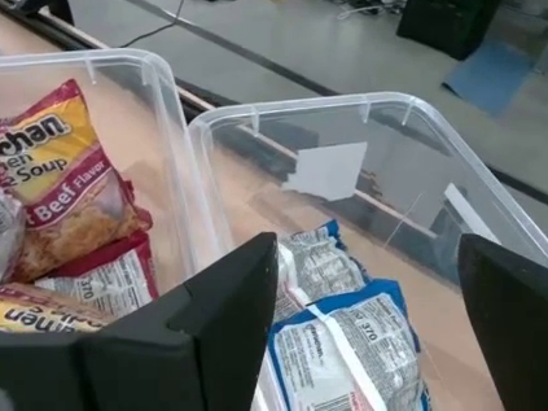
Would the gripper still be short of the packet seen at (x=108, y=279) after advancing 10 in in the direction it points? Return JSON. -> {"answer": false}
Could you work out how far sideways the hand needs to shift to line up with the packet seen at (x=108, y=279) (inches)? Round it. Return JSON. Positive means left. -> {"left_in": 6}
